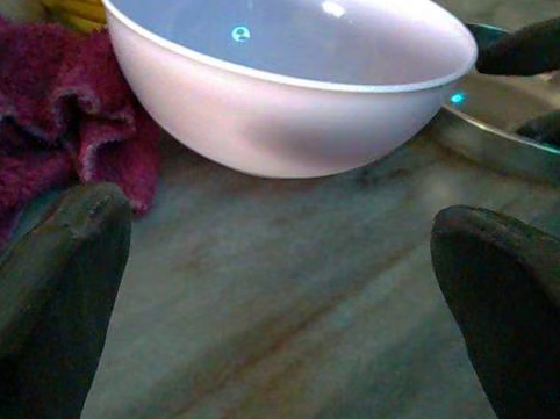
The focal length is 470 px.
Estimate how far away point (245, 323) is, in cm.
13.7
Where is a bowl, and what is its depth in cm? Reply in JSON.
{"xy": [285, 64], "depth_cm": 23.1}
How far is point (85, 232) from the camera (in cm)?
7.5
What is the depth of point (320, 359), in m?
0.132
